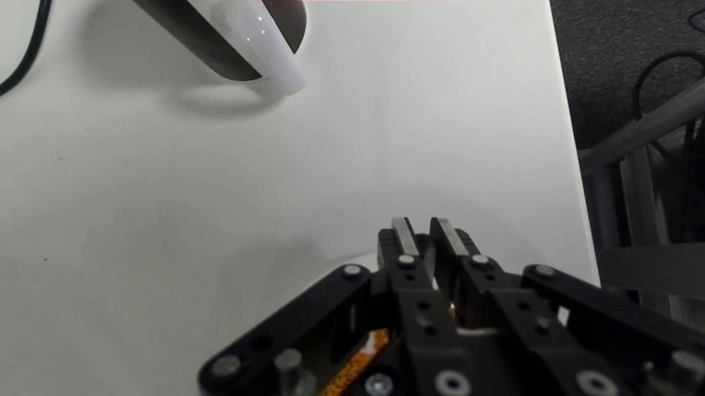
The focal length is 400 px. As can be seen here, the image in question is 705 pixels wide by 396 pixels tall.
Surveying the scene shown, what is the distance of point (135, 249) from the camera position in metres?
0.28

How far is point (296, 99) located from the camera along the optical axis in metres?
0.28

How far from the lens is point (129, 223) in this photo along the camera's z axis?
28.8cm

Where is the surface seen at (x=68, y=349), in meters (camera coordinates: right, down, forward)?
(-0.200, 0.106, 0.280)

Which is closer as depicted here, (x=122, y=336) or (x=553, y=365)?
(x=553, y=365)

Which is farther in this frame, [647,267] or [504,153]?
[647,267]

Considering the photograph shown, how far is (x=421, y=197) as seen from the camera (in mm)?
250

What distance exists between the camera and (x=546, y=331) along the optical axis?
0.09 metres

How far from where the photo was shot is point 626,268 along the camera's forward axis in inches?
30.28

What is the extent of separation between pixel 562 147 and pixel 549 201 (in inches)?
1.35

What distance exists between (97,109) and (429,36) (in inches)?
10.22

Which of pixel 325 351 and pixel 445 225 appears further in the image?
pixel 445 225

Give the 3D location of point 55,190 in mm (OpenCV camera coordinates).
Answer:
(-230, -7, 309)

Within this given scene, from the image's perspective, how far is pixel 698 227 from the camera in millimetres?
698

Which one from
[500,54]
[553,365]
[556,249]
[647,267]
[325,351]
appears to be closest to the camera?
[553,365]

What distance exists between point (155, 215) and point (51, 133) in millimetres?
124

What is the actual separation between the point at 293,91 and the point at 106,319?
20.6 cm

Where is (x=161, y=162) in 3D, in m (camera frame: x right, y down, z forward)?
(-0.141, -0.027, 0.292)

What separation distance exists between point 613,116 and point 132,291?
1.19 m

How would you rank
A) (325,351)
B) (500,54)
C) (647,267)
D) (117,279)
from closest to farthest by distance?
(325,351) → (500,54) → (117,279) → (647,267)

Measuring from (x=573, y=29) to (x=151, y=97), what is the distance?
118.6 cm

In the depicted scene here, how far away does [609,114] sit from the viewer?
106.2 cm

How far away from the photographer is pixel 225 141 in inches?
11.18
